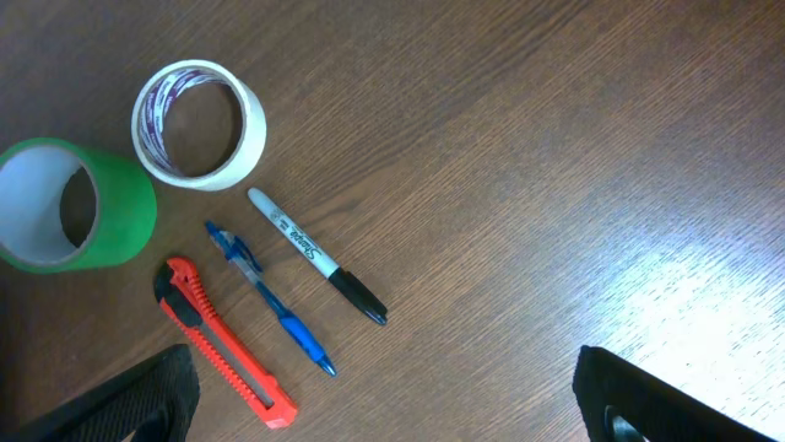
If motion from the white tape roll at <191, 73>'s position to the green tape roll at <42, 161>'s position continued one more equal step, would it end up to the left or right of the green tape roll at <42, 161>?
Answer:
left
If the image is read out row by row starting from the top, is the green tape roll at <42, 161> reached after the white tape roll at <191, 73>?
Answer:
yes
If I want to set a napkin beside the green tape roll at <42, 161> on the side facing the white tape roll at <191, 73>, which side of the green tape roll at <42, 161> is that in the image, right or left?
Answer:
right
